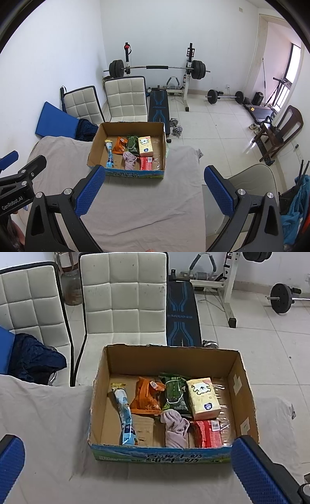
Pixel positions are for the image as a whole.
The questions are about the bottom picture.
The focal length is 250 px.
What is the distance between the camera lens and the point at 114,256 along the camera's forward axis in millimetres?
958

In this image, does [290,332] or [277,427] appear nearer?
[277,427]

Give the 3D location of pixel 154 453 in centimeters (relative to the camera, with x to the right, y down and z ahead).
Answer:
(0.0, 14.1, 45.8)

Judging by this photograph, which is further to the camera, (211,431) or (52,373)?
(52,373)

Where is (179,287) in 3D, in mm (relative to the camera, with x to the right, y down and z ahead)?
(202, -696, 1874)

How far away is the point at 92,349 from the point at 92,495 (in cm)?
78.7

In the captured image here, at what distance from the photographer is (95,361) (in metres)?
1.10

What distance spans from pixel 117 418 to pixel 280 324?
1.96 metres

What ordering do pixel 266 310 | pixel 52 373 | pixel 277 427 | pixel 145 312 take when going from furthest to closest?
pixel 266 310
pixel 145 312
pixel 52 373
pixel 277 427

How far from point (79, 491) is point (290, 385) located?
1.58 meters

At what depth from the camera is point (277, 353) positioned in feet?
5.85

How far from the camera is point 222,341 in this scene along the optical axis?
71.36 inches

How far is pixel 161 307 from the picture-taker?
112.7cm

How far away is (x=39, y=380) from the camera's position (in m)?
0.97

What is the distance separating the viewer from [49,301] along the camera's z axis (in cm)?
97.8

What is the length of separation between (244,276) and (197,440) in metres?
2.10

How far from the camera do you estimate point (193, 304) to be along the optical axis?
1775 millimetres
